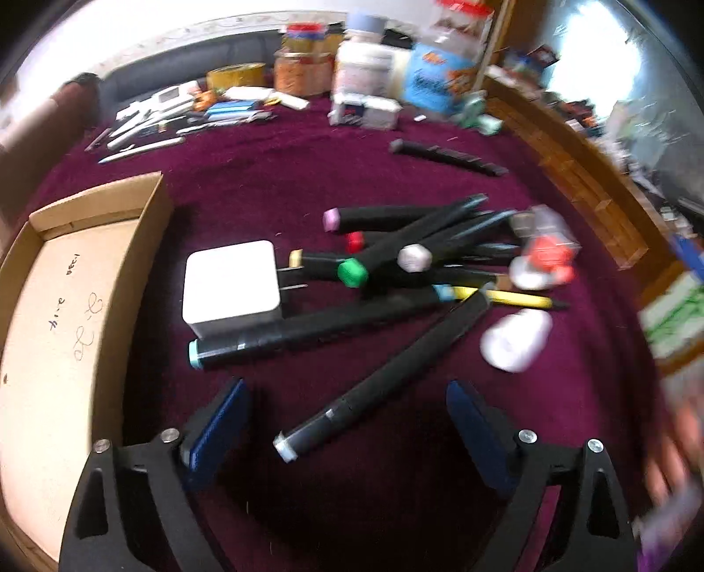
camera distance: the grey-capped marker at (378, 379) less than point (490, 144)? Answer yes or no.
Yes
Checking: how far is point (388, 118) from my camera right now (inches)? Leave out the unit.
10.9
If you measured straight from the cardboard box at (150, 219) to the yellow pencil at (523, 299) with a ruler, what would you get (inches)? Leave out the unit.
10.4
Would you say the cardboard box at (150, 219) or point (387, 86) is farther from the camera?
point (387, 86)
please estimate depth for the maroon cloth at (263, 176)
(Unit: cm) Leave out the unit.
21.0
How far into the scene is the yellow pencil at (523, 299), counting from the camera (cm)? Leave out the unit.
16.5
